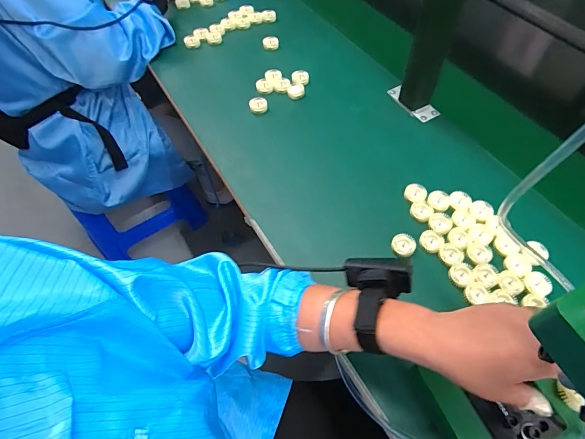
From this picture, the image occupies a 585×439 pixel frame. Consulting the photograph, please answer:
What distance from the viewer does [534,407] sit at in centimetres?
30.5

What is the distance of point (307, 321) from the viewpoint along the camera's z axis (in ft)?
1.179

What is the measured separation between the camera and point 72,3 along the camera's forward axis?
656 millimetres

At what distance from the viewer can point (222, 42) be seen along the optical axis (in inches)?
30.95

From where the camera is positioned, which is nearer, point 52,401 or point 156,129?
point 52,401

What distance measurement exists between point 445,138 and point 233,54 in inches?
18.23

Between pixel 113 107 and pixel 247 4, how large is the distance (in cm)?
41.9

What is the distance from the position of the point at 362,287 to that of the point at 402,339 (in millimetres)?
67

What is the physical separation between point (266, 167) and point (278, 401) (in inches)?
14.68

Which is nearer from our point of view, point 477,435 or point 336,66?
point 477,435

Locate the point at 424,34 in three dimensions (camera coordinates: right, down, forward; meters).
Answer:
(0.221, -0.308, 0.597)

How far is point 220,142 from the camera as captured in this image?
0.623 metres

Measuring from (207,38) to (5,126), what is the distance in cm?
52.3

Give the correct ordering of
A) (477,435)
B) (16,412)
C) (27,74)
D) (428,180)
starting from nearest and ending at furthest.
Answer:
(16,412), (477,435), (428,180), (27,74)

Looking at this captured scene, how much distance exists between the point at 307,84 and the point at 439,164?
290 millimetres

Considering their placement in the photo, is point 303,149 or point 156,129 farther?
point 156,129

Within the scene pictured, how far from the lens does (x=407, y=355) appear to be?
1.043 ft

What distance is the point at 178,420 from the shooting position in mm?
291

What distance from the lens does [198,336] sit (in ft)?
1.085

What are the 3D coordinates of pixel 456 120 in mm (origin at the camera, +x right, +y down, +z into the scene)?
(288, -173, 626)

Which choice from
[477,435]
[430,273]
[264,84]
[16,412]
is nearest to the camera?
[16,412]

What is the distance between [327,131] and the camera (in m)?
0.624

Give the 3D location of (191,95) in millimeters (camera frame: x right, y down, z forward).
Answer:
(-187, -232, 687)
